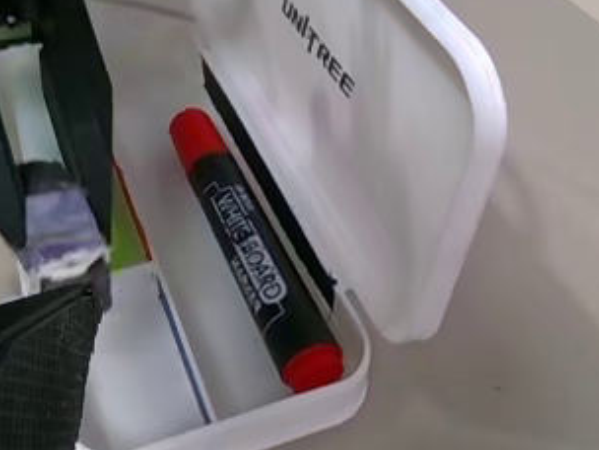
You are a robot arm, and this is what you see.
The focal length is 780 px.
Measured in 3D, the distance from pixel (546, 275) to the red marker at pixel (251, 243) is 0.10 metres.
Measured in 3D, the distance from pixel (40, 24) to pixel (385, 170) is 0.09 metres.
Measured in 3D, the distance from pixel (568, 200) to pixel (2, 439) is 0.24 metres.
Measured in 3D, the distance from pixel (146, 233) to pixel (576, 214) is 0.15 metres.
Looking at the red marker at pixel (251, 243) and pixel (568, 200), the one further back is pixel (568, 200).
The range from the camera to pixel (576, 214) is 0.27 metres.
